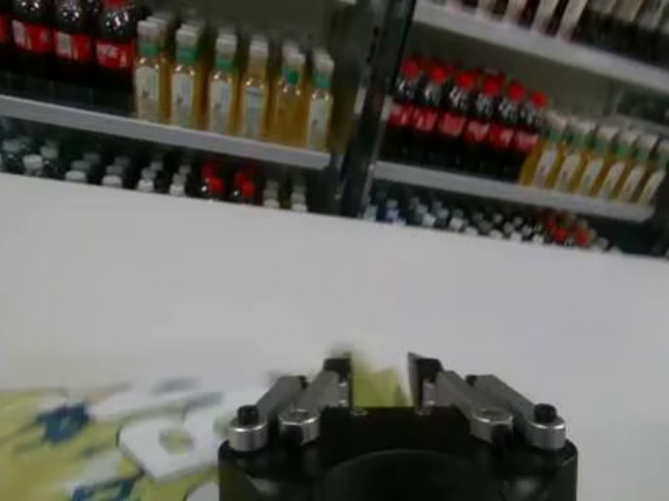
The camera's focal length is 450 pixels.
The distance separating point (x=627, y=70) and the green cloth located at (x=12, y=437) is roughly 134 cm.
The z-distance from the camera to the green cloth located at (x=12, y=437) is 24 cm.
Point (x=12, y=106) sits 90 cm from the camera.
